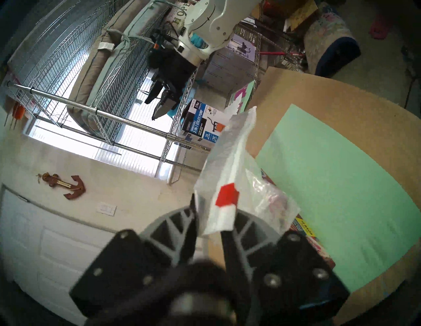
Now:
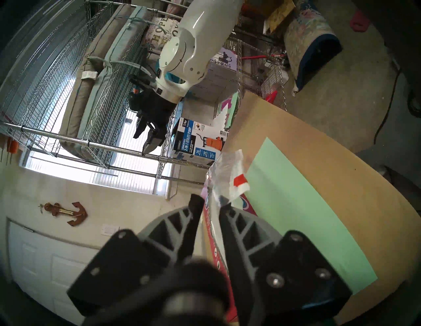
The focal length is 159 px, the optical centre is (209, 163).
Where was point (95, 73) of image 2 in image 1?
[112, 45]
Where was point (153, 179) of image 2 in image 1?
[157, 162]
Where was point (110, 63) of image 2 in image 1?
[128, 37]
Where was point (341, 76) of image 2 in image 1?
[358, 79]
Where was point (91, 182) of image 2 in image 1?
[93, 157]
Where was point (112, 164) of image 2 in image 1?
[118, 141]
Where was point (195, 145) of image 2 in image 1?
[205, 128]
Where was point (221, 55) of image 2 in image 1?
[240, 45]
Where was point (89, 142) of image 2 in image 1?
[98, 110]
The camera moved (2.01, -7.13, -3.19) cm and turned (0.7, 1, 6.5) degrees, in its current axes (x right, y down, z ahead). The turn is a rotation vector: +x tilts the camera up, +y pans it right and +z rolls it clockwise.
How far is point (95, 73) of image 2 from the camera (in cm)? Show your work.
In image 1: (112, 45)
Lens distortion: too large to triangulate
Depth ~ 76.9 cm
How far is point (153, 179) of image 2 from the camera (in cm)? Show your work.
In image 1: (157, 162)
Lens distortion: small
Without the rotation = (157, 162) rotated by (-0.7, -1, -6.5) degrees = (154, 170)
Disparity in y = 170 - 179 = -9 px, too small to triangulate
Depth ~ 127.3 cm
